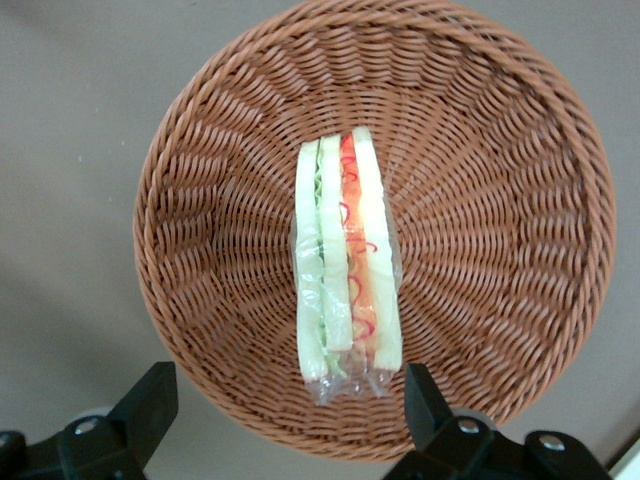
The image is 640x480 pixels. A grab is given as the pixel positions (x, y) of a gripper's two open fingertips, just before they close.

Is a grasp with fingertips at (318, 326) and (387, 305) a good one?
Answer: No

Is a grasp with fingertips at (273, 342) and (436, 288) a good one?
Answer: Yes

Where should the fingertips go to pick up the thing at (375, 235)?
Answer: [[276, 317], [423, 283]]

